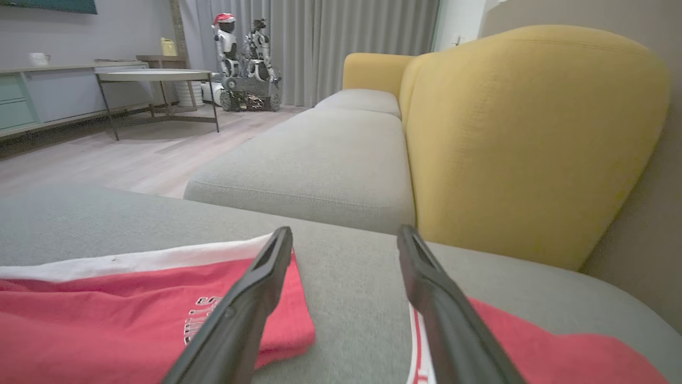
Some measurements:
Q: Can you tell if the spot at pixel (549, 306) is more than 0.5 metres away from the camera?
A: no
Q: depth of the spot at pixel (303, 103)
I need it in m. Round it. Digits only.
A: 3.65
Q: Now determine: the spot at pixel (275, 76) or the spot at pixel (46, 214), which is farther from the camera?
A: spot at pixel (275, 76)
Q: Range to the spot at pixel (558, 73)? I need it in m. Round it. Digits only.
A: 0.35
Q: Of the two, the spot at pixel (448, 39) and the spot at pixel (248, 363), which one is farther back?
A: spot at pixel (448, 39)
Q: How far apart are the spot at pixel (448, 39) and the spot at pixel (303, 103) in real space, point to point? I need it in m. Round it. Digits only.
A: 2.05
